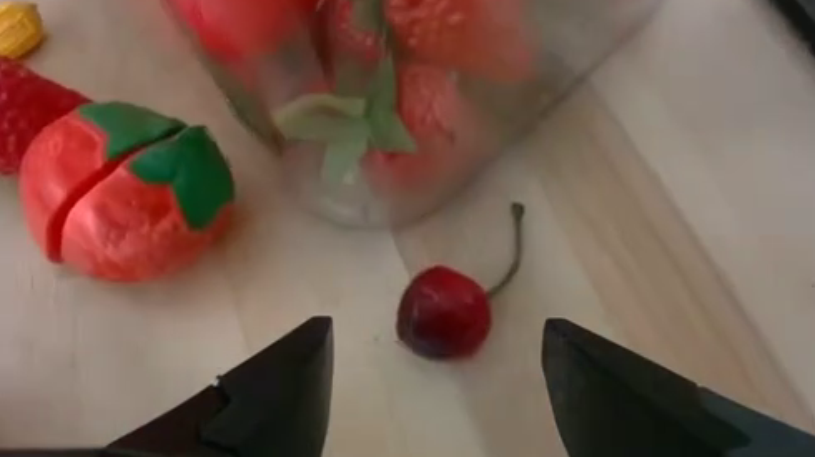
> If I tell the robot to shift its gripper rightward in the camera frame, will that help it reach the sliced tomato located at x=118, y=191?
no
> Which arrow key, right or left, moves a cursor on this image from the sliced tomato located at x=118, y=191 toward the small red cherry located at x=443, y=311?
right
